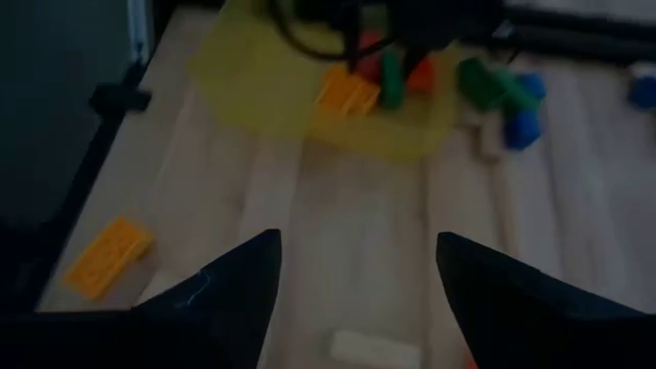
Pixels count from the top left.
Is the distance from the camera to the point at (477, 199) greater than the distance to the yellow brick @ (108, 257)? Yes
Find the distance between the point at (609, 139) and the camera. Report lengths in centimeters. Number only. 40.1
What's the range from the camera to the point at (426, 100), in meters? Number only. 0.385
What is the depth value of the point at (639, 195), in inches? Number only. 14.6
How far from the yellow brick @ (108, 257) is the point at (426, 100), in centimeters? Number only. 35.5
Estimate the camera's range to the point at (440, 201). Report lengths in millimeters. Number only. 346
